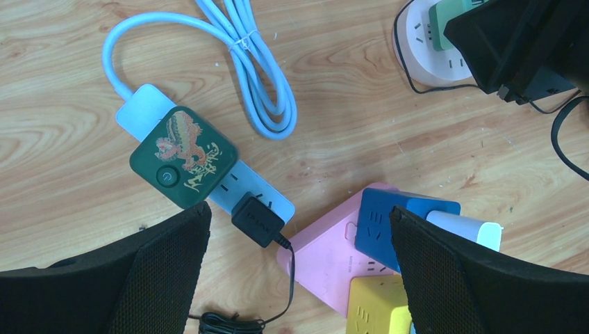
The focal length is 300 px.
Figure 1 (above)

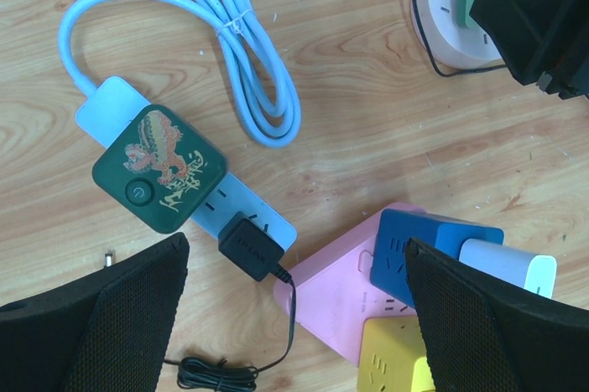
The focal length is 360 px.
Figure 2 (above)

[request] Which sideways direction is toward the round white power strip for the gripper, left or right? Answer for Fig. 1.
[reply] right
